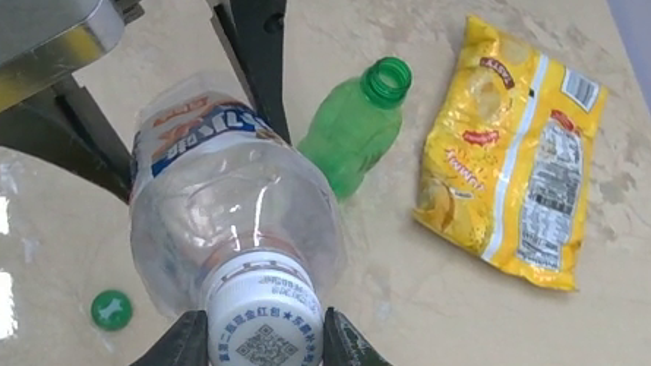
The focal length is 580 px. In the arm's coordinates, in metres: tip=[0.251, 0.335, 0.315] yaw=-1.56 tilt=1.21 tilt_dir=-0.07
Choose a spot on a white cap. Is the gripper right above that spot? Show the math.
White cap: pixel (264, 308)
Spot straight below the gripper: (265, 324)
Error right in the picture ≈ -0.002 m
Error up in the picture ≈ 0.001 m
Picture right, in the arm's axes = (cos(yaw), sin(yaw)) = (cos(-1.56), sin(-1.56)) = (0.011, -1.000)
Picture up, in the arm's axes = (-sin(yaw), cos(yaw)) = (1.000, 0.011)
Move = error right * picture right + error up * picture up = -0.002 * (0.011, -1.000) + 0.001 * (1.000, 0.011) = (0.001, 0.002) m
New position = tip + move = (0.251, 0.335) + (0.001, 0.002) = (0.252, 0.337) m
Length of the move = sqrt(0.001^2 + 0.002^2) = 0.002 m
Lined up (within 0.02 m)? 0.002 < 0.02, so yes
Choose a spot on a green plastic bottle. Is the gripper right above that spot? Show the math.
Green plastic bottle: pixel (357, 122)
Spot straight below the gripper: (265, 324)
Error right in the picture ≈ 0.100 m
Error up in the picture ≈ 0.179 m
Picture right, in the arm's axes = (cos(yaw), sin(yaw)) = (cos(-1.56), sin(-1.56)) = (0.011, -1.000)
Picture up, in the arm's axes = (-sin(yaw), cos(yaw)) = (1.000, 0.011)
Move = error right * picture right + error up * picture up = 0.100 * (0.011, -1.000) + 0.179 * (1.000, 0.011) = (0.180, -0.098) m
New position = tip + move = (0.251, 0.335) + (0.180, -0.098) = (0.431, 0.237) m
Length of the move = sqrt(0.180^2 + (-0.098)^2) = 0.205 m
Lined up (within 0.02 m)? 0.205 >= 0.02, so no
